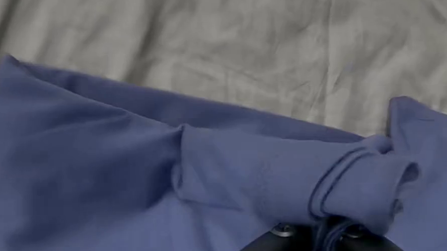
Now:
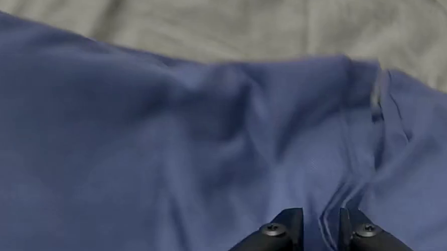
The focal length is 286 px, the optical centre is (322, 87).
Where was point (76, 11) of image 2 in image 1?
[108, 48]
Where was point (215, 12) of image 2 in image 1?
[243, 46]
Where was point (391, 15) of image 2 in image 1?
[403, 38]
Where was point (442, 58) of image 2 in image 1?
out of view
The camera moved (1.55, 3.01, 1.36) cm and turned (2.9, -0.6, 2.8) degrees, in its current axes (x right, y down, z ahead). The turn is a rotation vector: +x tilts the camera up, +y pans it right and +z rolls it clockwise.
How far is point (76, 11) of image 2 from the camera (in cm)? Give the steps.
Same point in image 1: (108, 48)
Lens distortion: too large to triangulate
Depth ≈ 10.8 cm
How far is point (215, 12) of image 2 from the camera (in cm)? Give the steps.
Same point in image 1: (243, 46)
Lens distortion: too large to triangulate
Depth ≈ 15.7 cm
